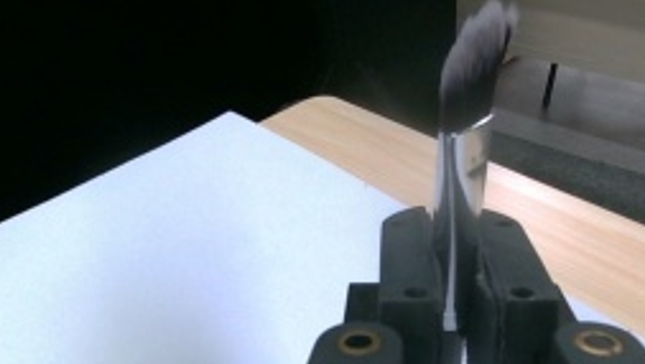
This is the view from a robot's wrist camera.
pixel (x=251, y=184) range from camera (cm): 42.6
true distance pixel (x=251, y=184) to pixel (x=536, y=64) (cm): 178.7
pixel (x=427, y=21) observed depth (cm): 118.8
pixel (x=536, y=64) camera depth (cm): 195.1
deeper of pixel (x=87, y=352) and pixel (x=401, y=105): pixel (x=401, y=105)
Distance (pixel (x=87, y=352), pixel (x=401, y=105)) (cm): 100.3
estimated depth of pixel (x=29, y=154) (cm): 75.9
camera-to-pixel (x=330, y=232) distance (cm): 36.1
